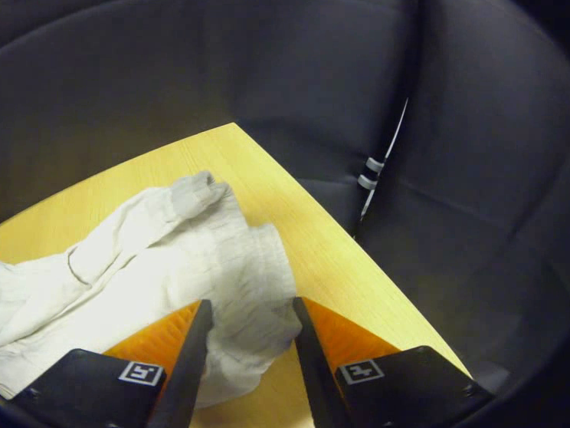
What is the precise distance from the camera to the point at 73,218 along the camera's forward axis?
0.20 m

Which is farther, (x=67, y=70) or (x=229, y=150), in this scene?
(x=229, y=150)

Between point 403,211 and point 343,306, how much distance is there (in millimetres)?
276

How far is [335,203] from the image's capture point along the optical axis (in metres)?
0.47

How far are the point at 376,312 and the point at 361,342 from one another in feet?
0.23

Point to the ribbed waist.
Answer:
[253, 280]

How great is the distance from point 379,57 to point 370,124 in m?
0.12

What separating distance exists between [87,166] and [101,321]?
0.755 ft

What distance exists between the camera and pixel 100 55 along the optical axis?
0.13 metres

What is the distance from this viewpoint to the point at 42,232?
0.607 ft

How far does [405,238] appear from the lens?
38.8 cm

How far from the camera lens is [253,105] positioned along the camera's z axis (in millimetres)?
299

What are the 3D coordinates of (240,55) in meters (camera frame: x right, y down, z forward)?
(-0.043, -0.207, 0.225)

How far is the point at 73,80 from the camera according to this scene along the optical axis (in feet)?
0.44

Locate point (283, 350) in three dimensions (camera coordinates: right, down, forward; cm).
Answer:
(0.2, 9.3, 12.7)

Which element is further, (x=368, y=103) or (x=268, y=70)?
(x=368, y=103)

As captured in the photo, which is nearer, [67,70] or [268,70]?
[67,70]

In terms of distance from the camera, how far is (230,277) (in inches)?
6.25
